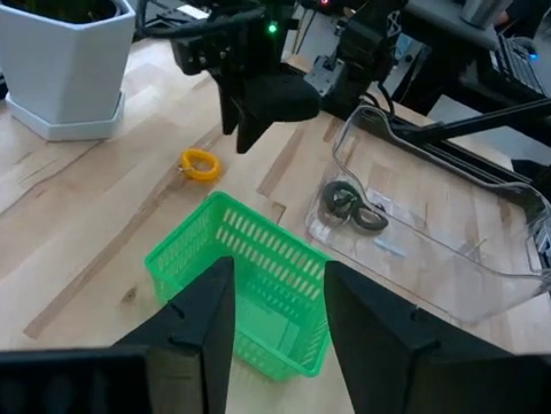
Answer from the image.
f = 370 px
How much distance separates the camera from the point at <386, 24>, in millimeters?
508 millimeters
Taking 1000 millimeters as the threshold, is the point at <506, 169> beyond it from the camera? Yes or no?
no
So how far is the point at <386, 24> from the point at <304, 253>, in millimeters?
351 millimeters
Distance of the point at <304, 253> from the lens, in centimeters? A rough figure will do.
35 centimeters
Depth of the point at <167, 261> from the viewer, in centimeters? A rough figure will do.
30 centimeters
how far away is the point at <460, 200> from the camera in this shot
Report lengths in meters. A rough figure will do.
0.61 meters
